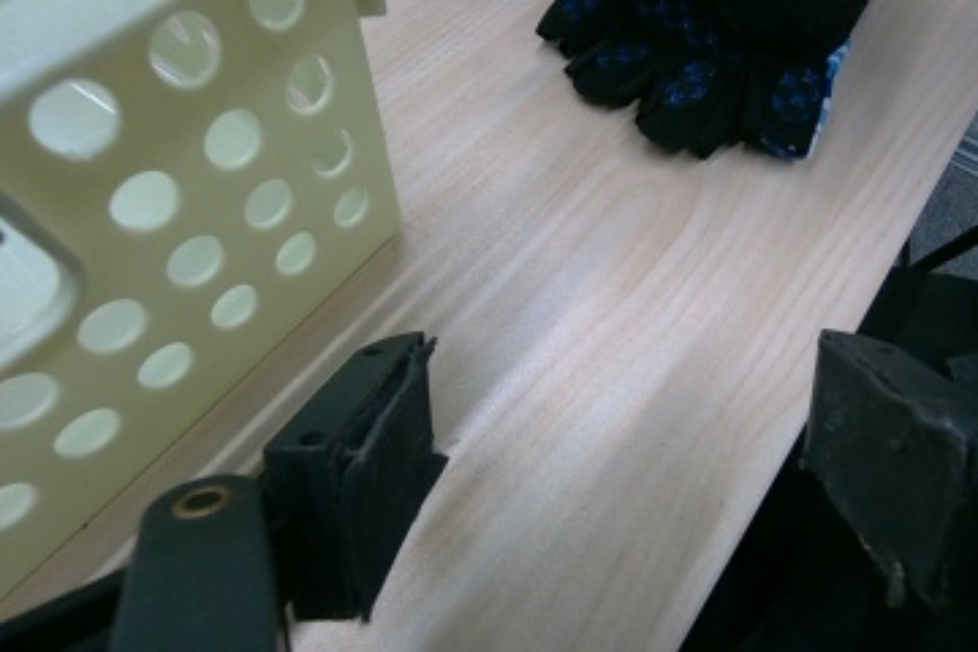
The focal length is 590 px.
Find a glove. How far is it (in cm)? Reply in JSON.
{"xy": [726, 63], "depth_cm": 17.1}
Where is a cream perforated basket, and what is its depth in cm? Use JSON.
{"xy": [196, 196], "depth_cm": 8.8}
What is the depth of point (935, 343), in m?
0.256
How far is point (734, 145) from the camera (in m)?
0.169
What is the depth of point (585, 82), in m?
0.172
